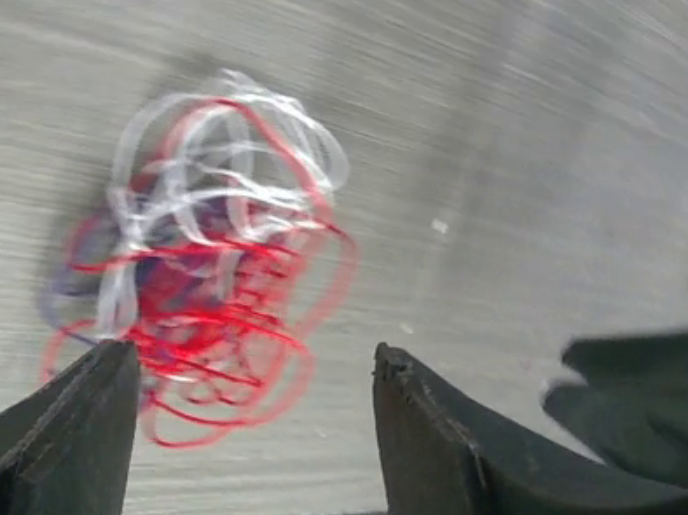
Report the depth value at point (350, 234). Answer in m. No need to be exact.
roughly 0.35 metres
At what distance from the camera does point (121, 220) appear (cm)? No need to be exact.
roughly 27 centimetres
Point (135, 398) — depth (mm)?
roughly 142 millimetres
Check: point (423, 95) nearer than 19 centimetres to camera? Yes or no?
no
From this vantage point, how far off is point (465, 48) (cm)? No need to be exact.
roughly 35 centimetres
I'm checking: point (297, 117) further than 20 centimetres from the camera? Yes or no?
yes
